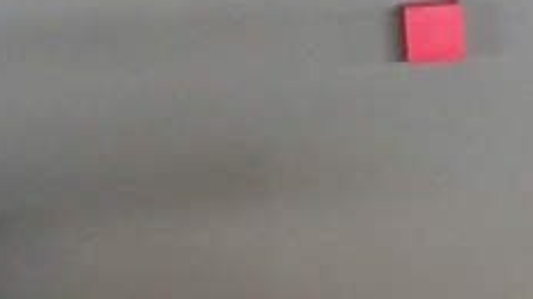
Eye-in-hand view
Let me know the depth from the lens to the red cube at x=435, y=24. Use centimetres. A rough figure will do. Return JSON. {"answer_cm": 56}
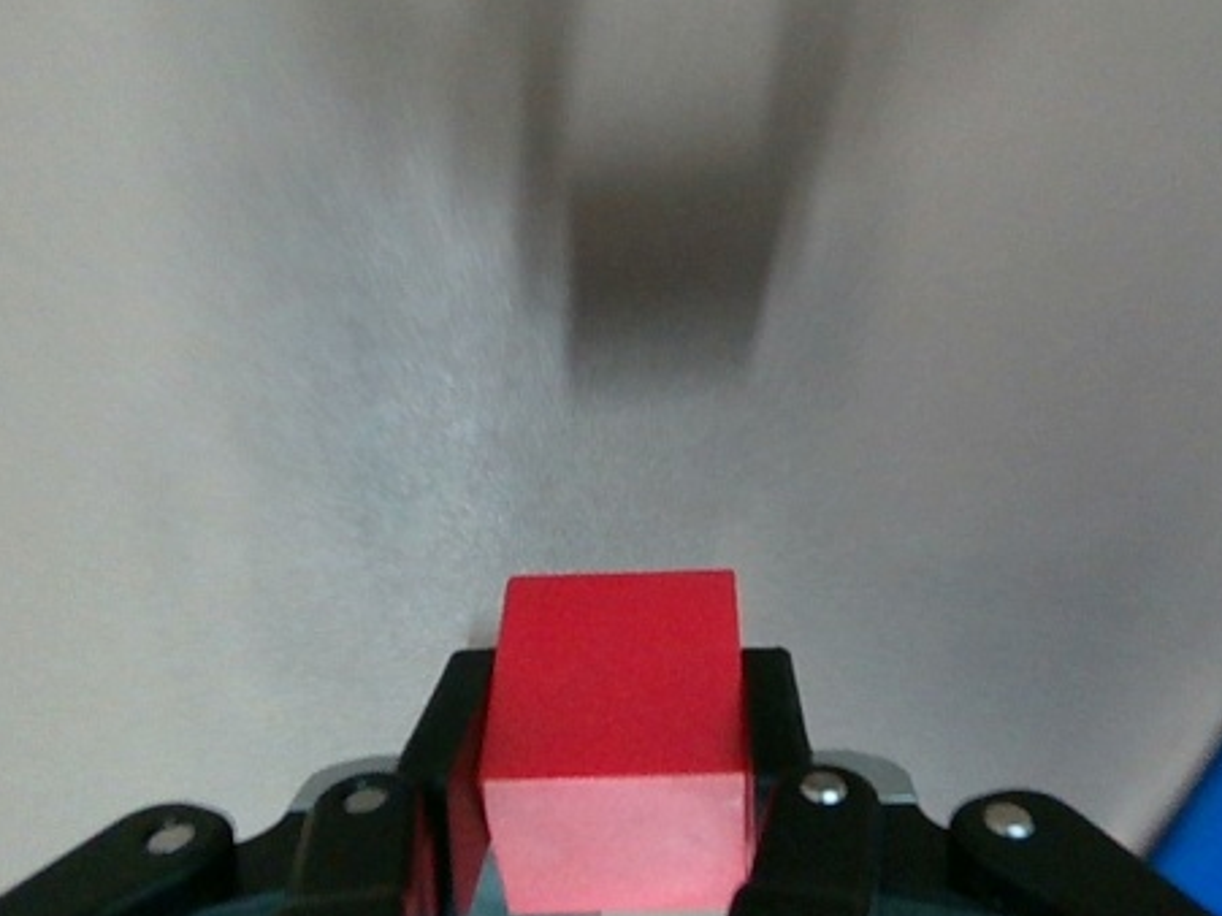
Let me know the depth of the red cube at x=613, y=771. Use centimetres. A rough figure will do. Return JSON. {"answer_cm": 14}
